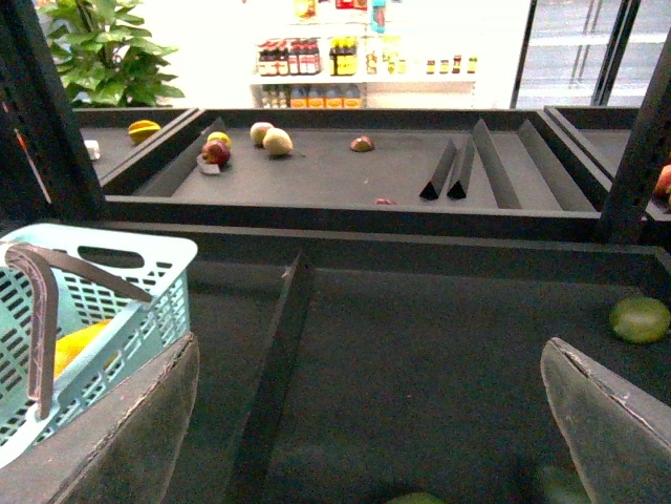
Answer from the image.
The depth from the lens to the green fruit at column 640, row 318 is 0.62 metres.
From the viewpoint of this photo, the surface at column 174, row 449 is 0.09 metres away.
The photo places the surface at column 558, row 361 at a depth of 0.09 metres.
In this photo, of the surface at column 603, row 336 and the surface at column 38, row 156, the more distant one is the surface at column 38, row 156.
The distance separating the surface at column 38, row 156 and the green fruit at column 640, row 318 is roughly 1.10 metres.
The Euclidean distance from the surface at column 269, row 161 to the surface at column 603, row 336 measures 1.02 metres.
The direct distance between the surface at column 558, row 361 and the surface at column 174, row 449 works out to 0.09 metres.
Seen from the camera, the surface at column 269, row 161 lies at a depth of 1.33 metres.
